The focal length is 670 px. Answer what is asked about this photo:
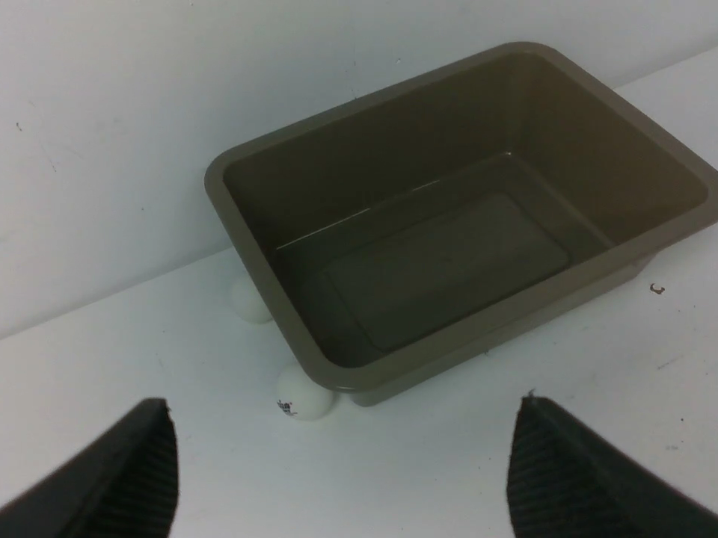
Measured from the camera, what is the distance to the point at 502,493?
16.68 inches

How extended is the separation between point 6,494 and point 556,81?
1.659 ft

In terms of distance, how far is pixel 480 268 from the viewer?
1.760 feet

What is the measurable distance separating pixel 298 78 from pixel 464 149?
173mm

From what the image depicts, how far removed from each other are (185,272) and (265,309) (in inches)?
3.79

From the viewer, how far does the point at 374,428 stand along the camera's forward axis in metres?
0.456

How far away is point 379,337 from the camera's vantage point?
500 mm

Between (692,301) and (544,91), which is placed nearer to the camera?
(692,301)

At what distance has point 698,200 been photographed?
1.532ft

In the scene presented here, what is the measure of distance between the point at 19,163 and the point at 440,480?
1.119 ft

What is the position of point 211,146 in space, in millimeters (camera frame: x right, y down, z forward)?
(-110, -91, 500)

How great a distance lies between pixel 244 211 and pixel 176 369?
0.430ft

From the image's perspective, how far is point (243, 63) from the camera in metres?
0.466

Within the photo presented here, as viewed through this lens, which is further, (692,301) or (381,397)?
(692,301)

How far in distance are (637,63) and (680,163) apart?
24.4 centimetres

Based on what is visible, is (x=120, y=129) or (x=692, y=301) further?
(x=692, y=301)

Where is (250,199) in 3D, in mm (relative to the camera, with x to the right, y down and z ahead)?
(-84, -54, 520)

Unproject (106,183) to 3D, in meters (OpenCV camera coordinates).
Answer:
(-0.181, -0.061, 0.478)

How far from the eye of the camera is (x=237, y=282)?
1.617 feet

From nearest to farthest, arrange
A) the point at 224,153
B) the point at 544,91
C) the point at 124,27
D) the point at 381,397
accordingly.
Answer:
the point at 124,27, the point at 381,397, the point at 224,153, the point at 544,91

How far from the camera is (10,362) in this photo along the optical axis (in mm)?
503

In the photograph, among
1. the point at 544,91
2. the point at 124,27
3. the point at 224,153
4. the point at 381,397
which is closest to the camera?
the point at 124,27

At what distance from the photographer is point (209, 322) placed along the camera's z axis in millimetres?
520
